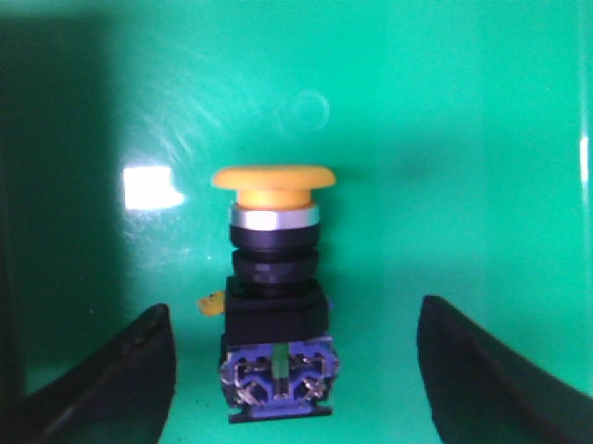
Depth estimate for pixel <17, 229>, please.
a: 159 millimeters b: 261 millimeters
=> a
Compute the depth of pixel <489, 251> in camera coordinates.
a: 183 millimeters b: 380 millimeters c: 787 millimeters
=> a
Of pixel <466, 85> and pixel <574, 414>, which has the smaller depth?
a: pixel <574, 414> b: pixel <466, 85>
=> a
